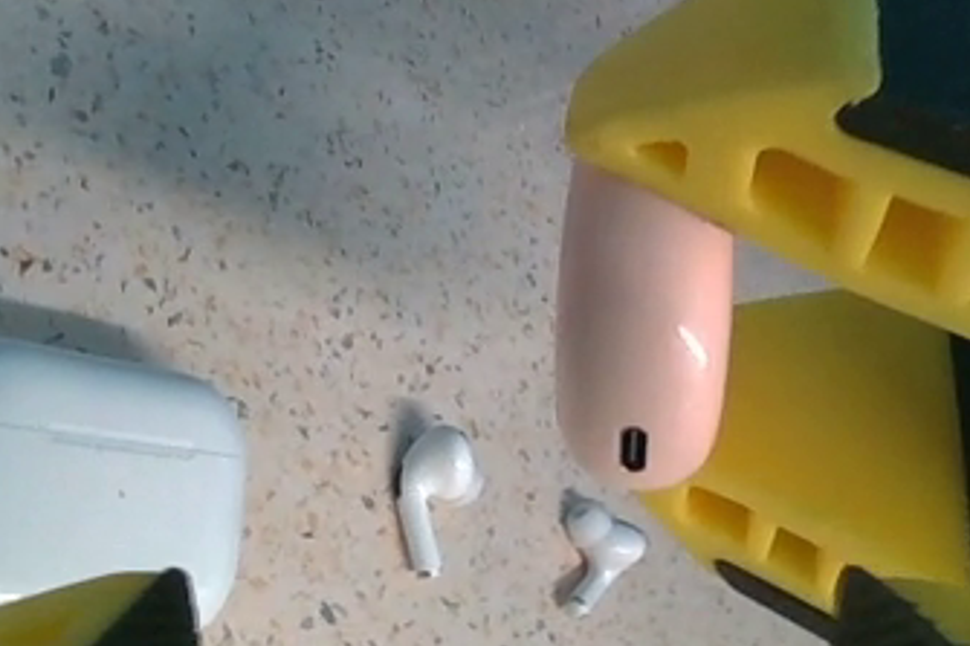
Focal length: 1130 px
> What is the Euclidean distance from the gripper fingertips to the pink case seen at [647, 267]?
4.7cm
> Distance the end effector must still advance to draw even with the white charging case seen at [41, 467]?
5.7cm
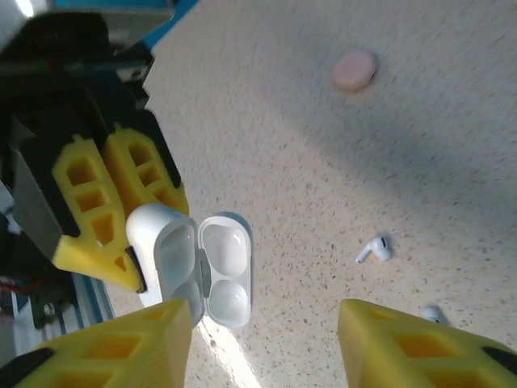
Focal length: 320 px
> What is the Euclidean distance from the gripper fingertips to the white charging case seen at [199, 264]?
5.2cm
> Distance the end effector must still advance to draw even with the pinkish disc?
31.5cm
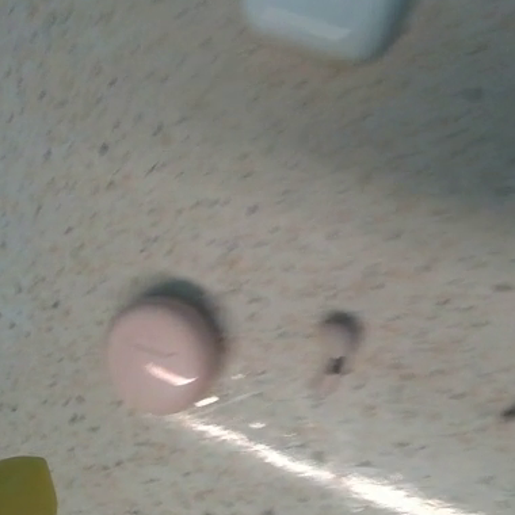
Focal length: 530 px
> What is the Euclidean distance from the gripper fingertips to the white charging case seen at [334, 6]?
16.5cm
